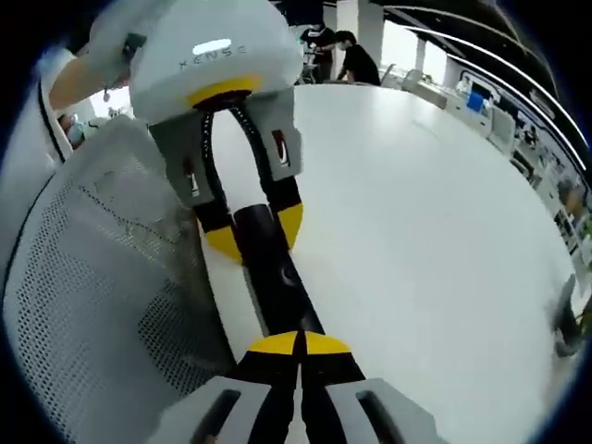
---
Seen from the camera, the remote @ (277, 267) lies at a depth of 151 mm.
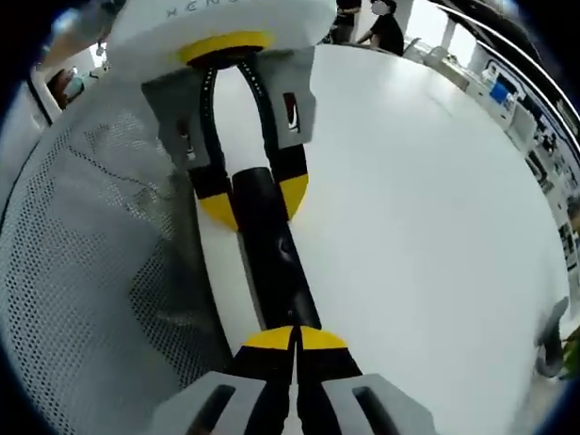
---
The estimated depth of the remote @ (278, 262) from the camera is 140 mm.
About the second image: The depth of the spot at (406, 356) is 116 mm.
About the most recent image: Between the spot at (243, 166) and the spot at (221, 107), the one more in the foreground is the spot at (243, 166).
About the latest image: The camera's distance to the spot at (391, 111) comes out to 282 mm.
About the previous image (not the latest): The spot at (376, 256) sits 176 mm from the camera.
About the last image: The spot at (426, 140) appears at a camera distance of 250 mm.
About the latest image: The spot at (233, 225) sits 151 mm from the camera.
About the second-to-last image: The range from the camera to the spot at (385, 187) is 234 mm.
